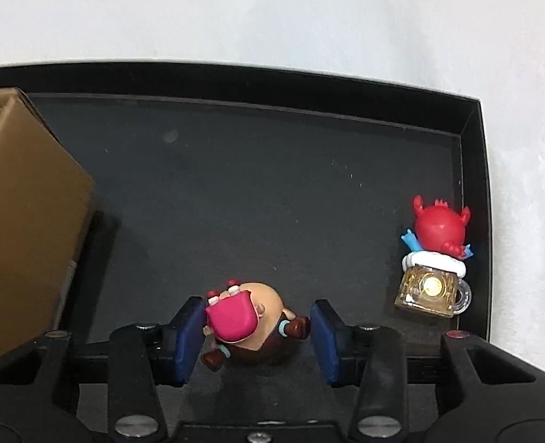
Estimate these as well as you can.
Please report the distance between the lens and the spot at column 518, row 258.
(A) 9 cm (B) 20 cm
(B)
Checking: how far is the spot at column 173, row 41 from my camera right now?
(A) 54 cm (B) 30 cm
(B)
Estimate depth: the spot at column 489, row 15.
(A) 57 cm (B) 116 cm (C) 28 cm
(C)
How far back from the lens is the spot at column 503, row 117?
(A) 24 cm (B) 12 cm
(A)
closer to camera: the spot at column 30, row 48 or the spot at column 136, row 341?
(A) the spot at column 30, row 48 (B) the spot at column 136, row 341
(B)
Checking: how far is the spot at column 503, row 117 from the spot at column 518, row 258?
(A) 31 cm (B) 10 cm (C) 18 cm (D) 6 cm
(B)
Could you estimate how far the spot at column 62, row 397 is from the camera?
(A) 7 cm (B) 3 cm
(A)
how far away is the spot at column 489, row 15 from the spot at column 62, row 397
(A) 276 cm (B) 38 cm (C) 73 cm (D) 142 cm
(B)
